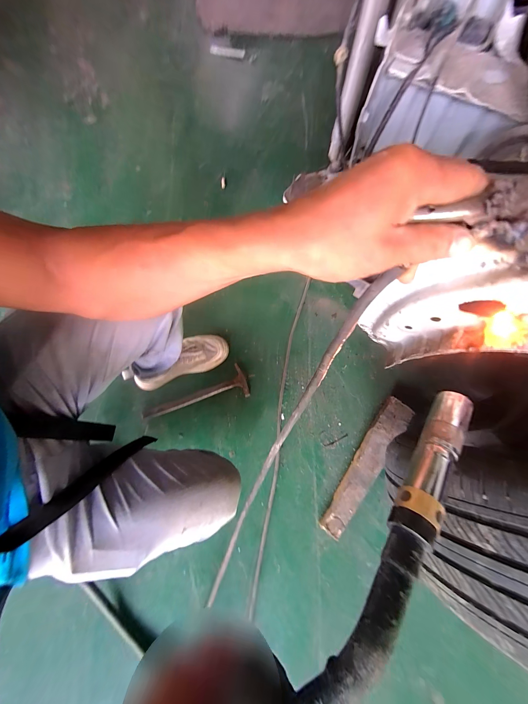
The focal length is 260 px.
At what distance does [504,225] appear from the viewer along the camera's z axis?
0.514ft

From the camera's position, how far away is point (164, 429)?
731mm

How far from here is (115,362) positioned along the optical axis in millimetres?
379

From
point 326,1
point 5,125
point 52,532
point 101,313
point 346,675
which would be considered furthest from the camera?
point 326,1

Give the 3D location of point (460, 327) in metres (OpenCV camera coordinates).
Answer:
(0.173, -0.022, 0.233)

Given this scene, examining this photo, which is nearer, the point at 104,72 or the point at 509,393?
the point at 509,393

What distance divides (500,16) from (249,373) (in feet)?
2.380

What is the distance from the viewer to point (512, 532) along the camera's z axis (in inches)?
10.50

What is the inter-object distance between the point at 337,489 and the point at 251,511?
8.98 inches

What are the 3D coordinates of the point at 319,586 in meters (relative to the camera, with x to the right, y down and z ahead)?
(0.129, 0.548, 0.620)

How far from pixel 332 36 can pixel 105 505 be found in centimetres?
197.2

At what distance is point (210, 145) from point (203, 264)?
122.9 cm

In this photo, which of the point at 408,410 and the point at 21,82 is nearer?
the point at 408,410

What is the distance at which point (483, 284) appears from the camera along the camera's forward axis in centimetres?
18.4

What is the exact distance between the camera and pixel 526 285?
16.6 centimetres

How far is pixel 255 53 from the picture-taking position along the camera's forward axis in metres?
1.161

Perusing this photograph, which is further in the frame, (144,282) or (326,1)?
(326,1)

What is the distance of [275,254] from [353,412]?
2.205ft

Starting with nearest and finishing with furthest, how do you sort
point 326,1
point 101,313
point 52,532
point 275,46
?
point 101,313
point 52,532
point 275,46
point 326,1

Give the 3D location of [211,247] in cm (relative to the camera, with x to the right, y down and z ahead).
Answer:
(-3.8, -7.5, 19.1)

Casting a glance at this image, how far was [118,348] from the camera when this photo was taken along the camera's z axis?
35.8cm

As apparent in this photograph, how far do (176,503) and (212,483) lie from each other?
6.7 centimetres

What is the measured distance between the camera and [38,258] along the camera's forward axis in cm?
23.8
